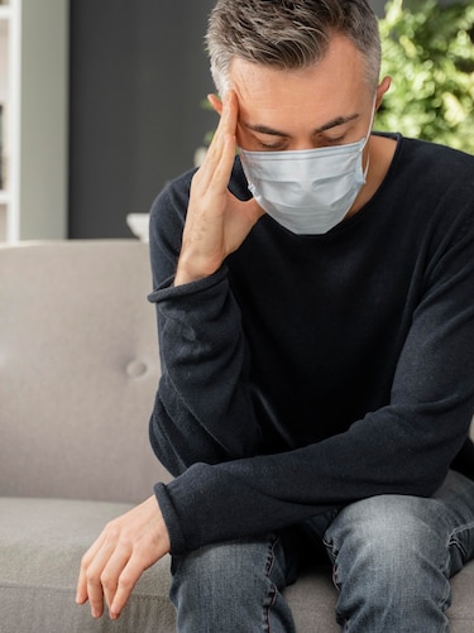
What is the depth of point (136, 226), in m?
3.170
